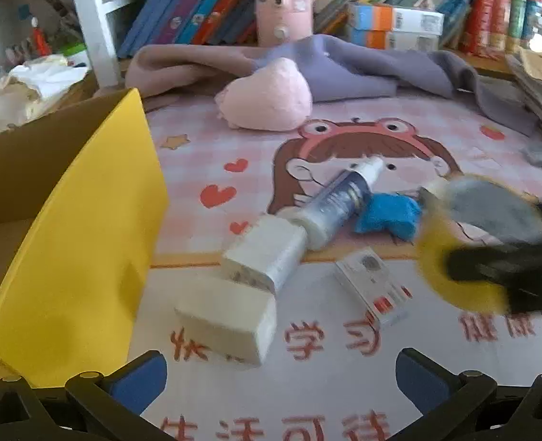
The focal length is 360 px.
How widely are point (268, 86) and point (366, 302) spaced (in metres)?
0.249

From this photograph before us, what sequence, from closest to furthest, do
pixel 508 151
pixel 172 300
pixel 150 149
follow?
pixel 172 300, pixel 150 149, pixel 508 151

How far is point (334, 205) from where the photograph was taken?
25.9 cm

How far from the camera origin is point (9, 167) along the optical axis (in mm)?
285

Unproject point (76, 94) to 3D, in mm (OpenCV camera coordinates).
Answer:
(-331, -225, 521)

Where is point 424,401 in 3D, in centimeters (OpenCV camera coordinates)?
(5.1, 5.9, 9.9)

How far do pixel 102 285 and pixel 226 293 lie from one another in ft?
0.248

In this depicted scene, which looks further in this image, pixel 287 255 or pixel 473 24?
pixel 473 24

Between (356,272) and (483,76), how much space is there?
490 mm

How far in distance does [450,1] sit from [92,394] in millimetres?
686

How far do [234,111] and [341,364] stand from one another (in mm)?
294

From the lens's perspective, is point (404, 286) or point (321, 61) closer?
point (404, 286)

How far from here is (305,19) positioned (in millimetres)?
477

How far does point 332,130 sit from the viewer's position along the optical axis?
15.74 inches

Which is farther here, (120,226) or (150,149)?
(150,149)

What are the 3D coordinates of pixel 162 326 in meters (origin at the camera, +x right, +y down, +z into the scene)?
(-0.075, 0.071, 0.230)

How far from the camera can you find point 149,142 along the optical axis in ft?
0.890

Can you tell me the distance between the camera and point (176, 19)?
54.1 centimetres

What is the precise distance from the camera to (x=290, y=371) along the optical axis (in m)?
0.201

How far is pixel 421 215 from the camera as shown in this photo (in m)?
0.272

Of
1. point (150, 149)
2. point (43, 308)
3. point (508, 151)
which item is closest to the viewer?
point (43, 308)

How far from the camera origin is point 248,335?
183mm

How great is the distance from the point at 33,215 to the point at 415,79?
514 millimetres
